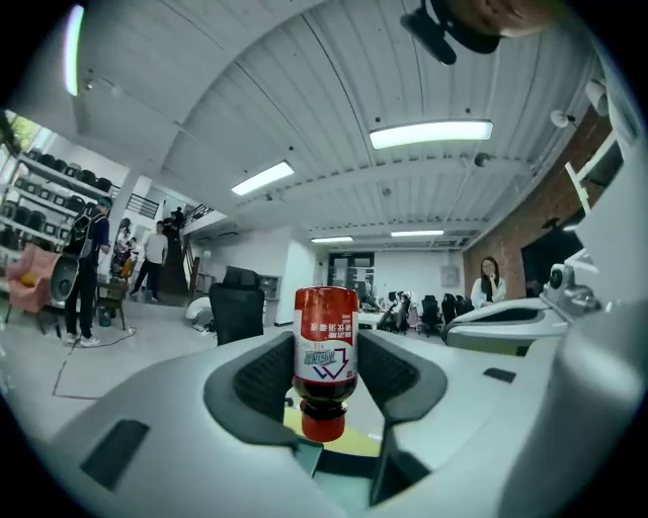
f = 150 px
Question: For the point at (x=203, y=308) and the point at (x=234, y=201), which is farther from the camera?
Answer: The point at (x=234, y=201).

Question: For the point at (x=240, y=283) and the point at (x=432, y=318), which is farther from the camera?
Answer: The point at (x=432, y=318).

Question: For the point at (x=333, y=197) and the point at (x=256, y=264), which is farther from the camera?
Answer: The point at (x=256, y=264).

Question: Give me the direct distance from the point at (x=432, y=318) to the point at (x=412, y=331).
Answer: Approx. 0.72 metres.

Question: depth from camera for the point at (x=412, y=331)
Answer: Approx. 3.92 metres.

